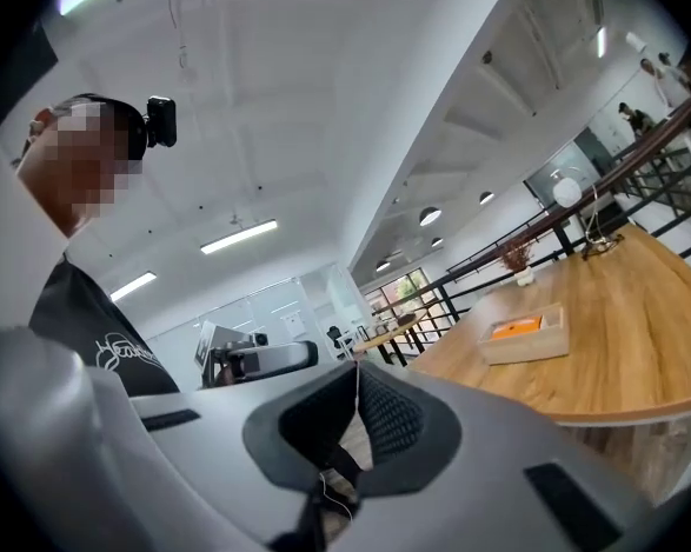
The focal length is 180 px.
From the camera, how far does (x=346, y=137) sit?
241.5 cm

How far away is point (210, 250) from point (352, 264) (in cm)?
295.7

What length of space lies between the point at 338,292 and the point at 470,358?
381.2 centimetres

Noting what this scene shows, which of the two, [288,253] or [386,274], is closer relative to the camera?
[288,253]

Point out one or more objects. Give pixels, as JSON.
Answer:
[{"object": "holder", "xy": [524, 334]}]

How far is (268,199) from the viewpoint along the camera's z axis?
3394mm

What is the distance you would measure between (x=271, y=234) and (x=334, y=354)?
10.378 feet

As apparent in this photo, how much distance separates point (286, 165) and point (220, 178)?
3.961 feet

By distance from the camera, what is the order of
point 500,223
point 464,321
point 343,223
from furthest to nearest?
point 500,223, point 343,223, point 464,321

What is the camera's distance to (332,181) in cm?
344.4

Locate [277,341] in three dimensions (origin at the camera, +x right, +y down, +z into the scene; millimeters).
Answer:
(-1414, 1358, 3454)

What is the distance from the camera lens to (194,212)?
2719 millimetres

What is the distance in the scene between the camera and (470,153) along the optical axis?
4181 millimetres

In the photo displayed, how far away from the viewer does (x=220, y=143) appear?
202.4 centimetres

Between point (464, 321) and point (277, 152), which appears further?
point (277, 152)

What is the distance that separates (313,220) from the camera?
4.532 meters

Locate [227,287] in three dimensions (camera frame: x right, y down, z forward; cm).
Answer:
(-265.5, 26.8, 363.7)

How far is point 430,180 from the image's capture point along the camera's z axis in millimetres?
4807
